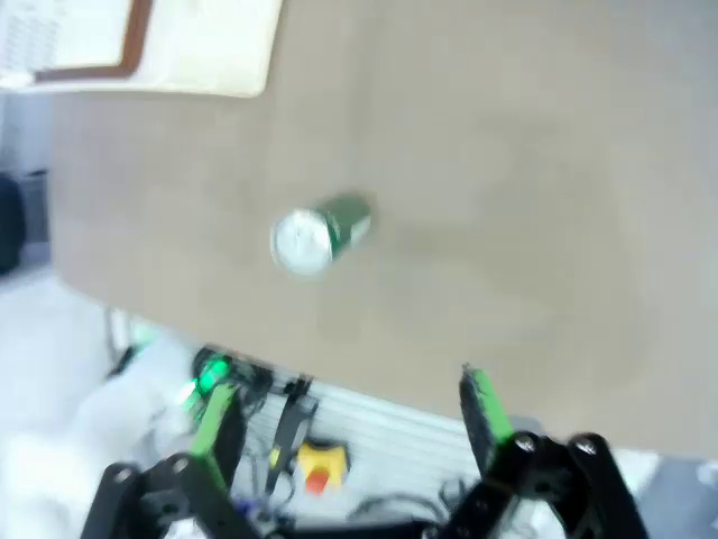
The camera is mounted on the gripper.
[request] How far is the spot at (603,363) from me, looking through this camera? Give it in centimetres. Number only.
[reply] 40.4
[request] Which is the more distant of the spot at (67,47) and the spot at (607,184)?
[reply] spot at (67,47)
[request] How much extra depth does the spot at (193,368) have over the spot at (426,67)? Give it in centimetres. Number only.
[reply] 32.1
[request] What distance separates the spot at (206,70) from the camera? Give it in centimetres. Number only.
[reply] 29.6
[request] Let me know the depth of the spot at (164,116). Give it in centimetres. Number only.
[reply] 44.4
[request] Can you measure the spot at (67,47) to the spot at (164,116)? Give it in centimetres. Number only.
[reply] 26.3
